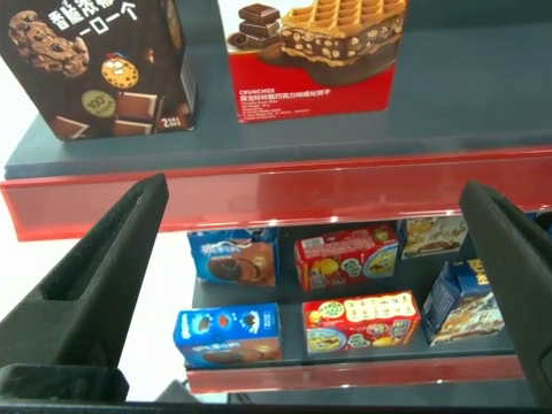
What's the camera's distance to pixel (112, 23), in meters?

0.192

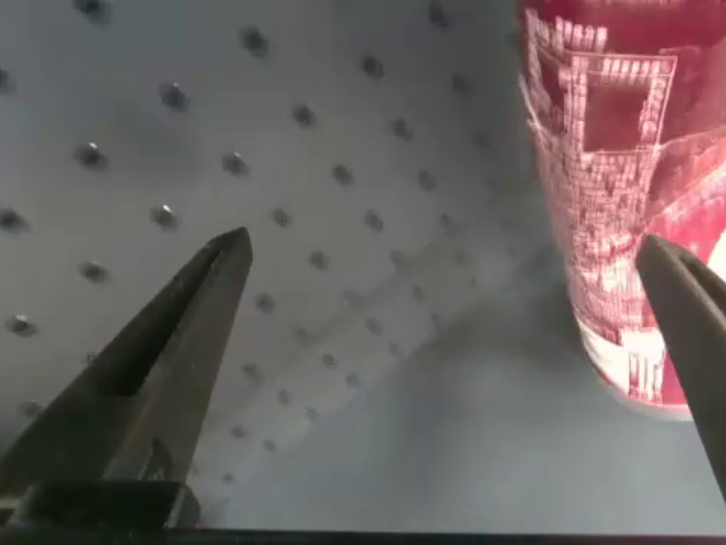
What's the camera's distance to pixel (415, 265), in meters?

0.207

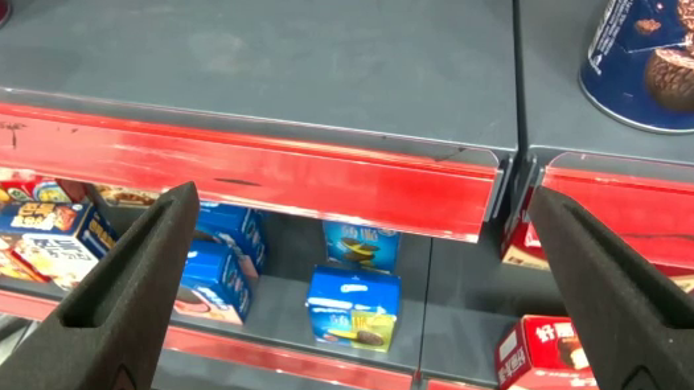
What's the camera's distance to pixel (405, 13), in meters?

0.262

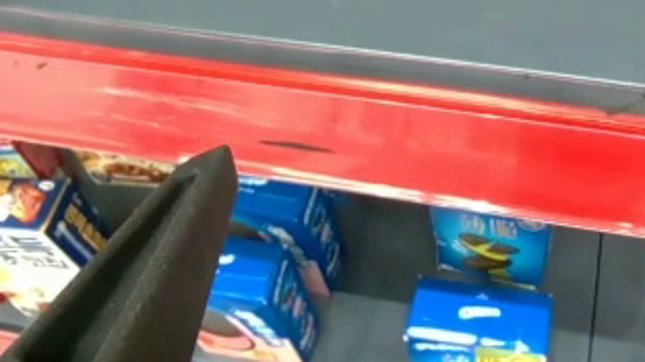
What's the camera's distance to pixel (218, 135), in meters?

0.243

